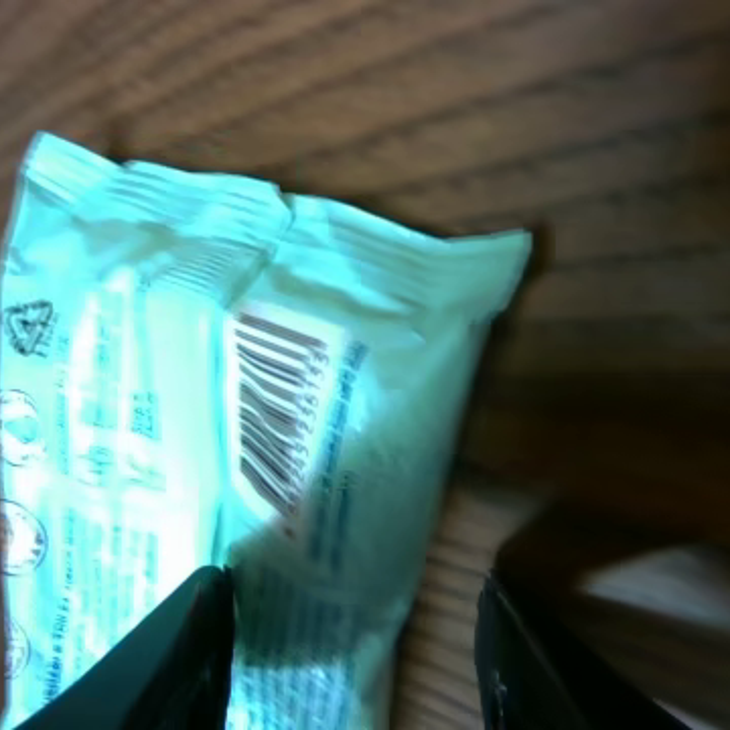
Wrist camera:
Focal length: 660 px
The depth of the teal packet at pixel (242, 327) is 7.8 cm.
To bring the jaws onto the teal packet vertically in the wrist view, the gripper should travel 4.2 cm up.
